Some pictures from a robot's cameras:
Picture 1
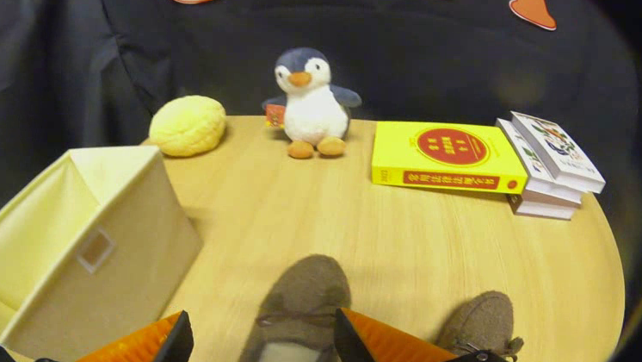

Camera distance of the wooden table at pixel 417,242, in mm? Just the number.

362

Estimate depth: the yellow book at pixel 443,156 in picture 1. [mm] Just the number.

441

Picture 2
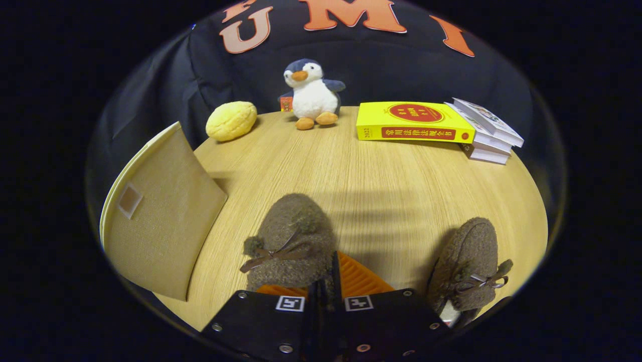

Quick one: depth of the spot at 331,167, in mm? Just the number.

287

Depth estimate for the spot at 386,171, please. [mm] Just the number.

263

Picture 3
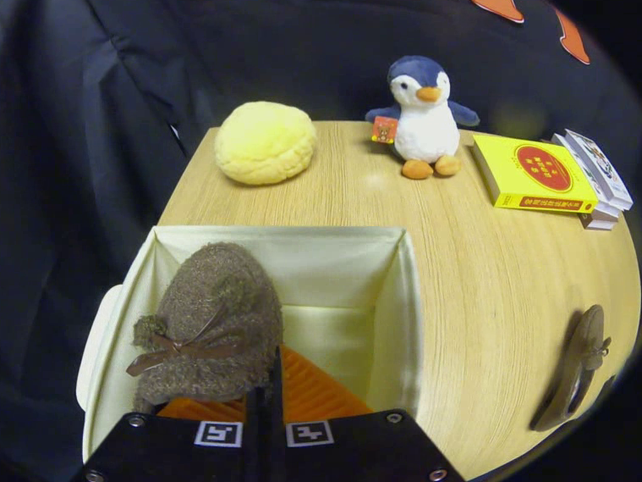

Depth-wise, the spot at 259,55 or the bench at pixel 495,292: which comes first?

bench at pixel 495,292

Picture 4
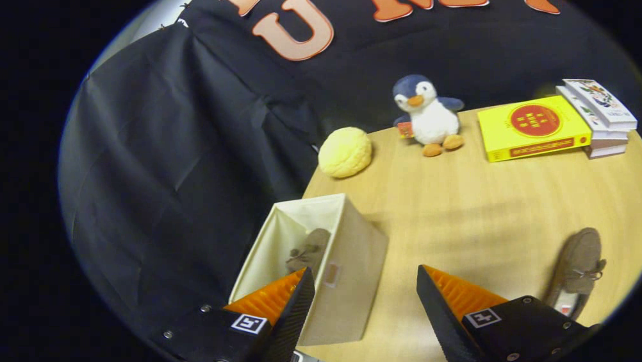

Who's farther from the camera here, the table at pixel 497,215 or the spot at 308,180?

spot at 308,180

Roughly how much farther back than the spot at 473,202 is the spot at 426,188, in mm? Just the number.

97

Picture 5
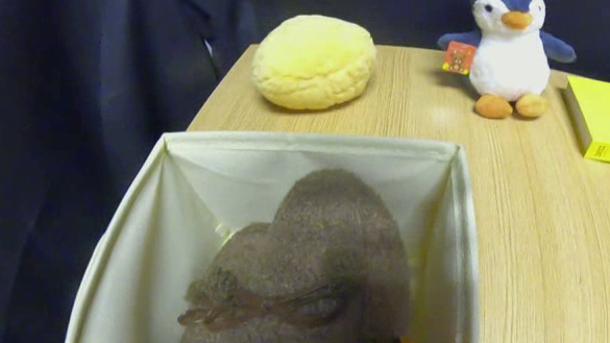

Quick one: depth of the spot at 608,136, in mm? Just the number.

320

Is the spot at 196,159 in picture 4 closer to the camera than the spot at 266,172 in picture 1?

no

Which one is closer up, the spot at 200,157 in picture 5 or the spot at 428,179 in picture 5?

spot at 428,179 in picture 5

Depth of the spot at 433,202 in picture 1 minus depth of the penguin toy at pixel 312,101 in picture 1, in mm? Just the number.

-66

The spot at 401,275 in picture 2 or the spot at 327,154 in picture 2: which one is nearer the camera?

spot at 401,275 in picture 2

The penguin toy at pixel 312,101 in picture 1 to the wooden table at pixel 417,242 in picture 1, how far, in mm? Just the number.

319

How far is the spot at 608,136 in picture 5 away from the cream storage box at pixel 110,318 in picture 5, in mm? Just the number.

567

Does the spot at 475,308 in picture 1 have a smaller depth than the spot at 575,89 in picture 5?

yes

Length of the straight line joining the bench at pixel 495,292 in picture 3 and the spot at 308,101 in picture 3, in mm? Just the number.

625

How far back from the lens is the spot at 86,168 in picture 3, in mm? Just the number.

536

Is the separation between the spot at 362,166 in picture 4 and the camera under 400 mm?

no

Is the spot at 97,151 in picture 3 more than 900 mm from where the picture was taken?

no

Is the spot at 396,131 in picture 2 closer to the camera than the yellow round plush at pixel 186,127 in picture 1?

yes

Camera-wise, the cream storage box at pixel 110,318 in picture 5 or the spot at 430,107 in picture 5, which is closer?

cream storage box at pixel 110,318 in picture 5

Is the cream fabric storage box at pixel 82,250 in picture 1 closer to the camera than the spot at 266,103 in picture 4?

yes

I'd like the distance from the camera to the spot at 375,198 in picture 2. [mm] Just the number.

229

